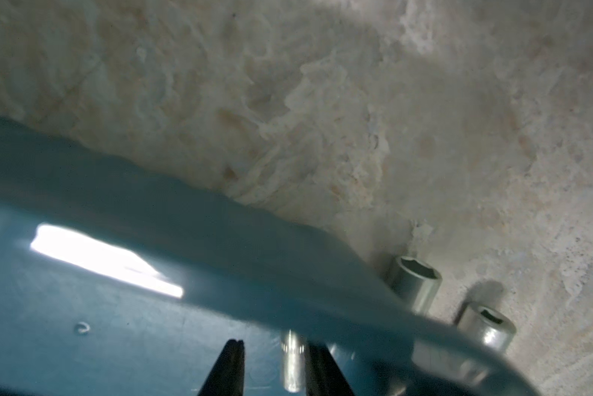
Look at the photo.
In order to align with the outer socket @ (413, 279), should the arm translate left or right? Reply in plain English.
Answer: To bring the tool in line with the outer socket @ (413, 279), nudge it right.
Guess how far the outer socket @ (413, 279) is from the lens. Give it in inches. Reply in plain English.
Answer: The camera sees the outer socket @ (413, 279) at a depth of 3.7 in.
on the wrist cam picture how far up or down is the outer socket @ (413, 279) from where the fingers aim
Give it in inches. Reply in plain English.
Answer: The TCP, moving up or down in the tool frame to center on the outer socket @ (413, 279), needs to go 0.9 in up.
